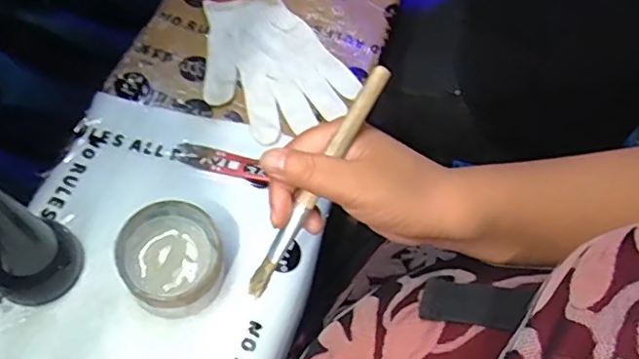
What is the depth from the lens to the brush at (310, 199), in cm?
33.4
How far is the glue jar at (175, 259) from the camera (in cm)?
46.4
